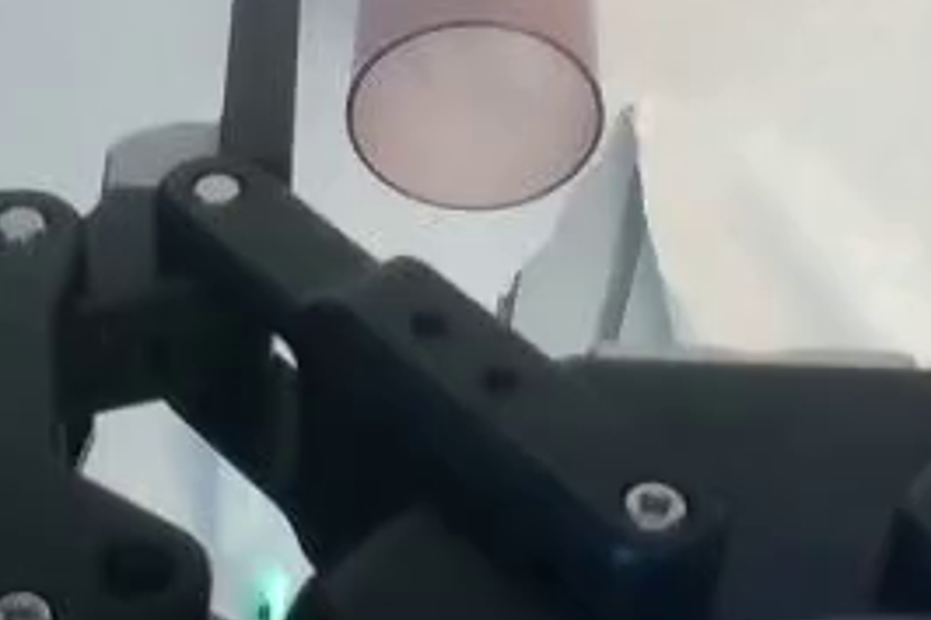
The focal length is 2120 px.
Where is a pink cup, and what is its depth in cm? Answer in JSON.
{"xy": [477, 19], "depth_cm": 55.1}
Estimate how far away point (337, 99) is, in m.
0.691
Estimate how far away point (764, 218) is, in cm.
72.4
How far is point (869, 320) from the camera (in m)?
0.758
